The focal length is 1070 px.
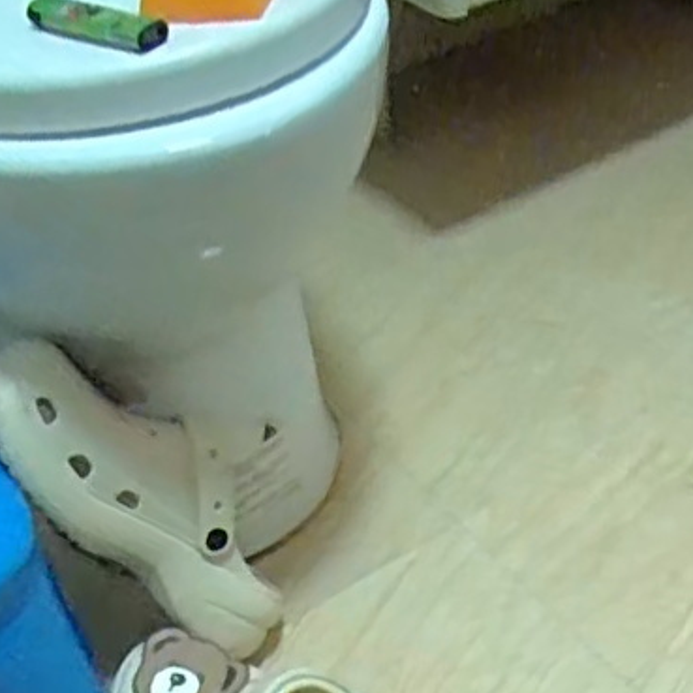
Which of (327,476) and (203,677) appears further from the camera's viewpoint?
(327,476)

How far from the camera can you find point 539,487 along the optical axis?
0.842 metres

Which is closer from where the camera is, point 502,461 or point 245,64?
point 245,64

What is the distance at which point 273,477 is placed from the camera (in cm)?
79.0

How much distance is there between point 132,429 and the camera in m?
0.647

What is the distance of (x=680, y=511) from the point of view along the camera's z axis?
80.4 cm

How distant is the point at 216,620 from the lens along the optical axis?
0.684 m

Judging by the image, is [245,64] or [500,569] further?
[500,569]

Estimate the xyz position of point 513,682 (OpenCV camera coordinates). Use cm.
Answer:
(11.2, 22.6, 70.1)

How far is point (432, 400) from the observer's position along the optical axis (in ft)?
3.009

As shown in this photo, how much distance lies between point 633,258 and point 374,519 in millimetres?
611

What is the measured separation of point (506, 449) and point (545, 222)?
1.581 feet

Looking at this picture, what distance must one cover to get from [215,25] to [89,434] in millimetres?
245

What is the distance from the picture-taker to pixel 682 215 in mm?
1263

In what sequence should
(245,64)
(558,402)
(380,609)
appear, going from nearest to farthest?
(245,64) → (380,609) → (558,402)

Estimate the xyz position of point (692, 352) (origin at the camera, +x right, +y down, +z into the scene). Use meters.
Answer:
(0.308, 0.005, 0.943)

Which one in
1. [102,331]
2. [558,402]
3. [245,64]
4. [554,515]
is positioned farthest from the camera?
[558,402]

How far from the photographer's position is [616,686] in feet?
2.280

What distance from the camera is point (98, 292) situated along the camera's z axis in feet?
2.032

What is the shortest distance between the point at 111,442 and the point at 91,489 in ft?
0.098

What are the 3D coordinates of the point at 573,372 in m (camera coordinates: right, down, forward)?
(0.200, 0.023, 0.935)

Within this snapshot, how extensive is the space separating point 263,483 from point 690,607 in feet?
1.049

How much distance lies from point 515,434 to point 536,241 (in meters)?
0.483
